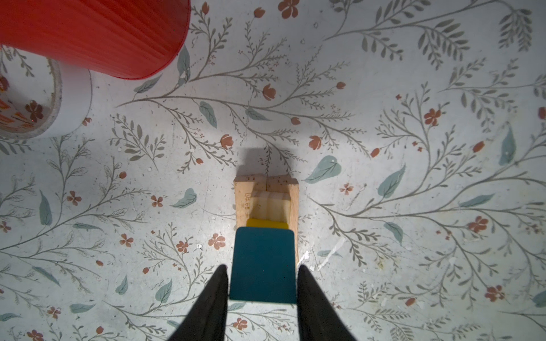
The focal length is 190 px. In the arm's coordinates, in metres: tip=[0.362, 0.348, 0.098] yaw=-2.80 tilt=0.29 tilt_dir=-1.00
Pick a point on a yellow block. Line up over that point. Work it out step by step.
Yellow block: at (253, 220)
Where the gripper would land: (261, 275)
Offset right in the picture ≈ -0.009 m
Offset up in the picture ≈ 0.007 m
Picture right, in the arm's axes = (cos(yaw), sin(yaw)) = (cos(-2.80), sin(-2.80)) = (-0.942, -0.335)
Picture up, in the arm's axes = (-sin(yaw), cos(yaw)) = (0.335, -0.942)
Move = offset right × picture right + offset up × picture up = -0.009 × (-0.942, -0.335) + 0.007 × (0.335, -0.942) = (0.011, -0.004) m
Goal = tip + move = (0.362, 0.348) + (0.011, -0.004) = (0.373, 0.344) m
Distance to move = √(0.011² + (-0.004)²) = 0.012 m
Lined up already (within 0.02 m)? 0.012 < 0.02, so yes
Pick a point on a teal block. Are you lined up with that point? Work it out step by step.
Teal block: at (251, 269)
Where the gripper would land: (261, 275)
Offset right in the picture ≈ -0.004 m
Offset up in the picture ≈ 0.007 m
Picture right, in the arm's axes = (cos(yaw), sin(yaw)) = (cos(-2.80), sin(-2.80)) = (-0.942, -0.335)
Picture up, in the arm's axes = (-sin(yaw), cos(yaw)) = (0.335, -0.942)
Move = offset right × picture right + offset up × picture up = -0.004 × (-0.942, -0.335) + 0.007 × (0.335, -0.942) = (0.006, -0.005) m
Goal = tip + move = (0.362, 0.348) + (0.006, -0.005) = (0.368, 0.343) m
Distance to move = √(0.006² + (-0.005)²) = 0.008 m
Lined up (within 0.02 m)? 0.008 < 0.02, so yes
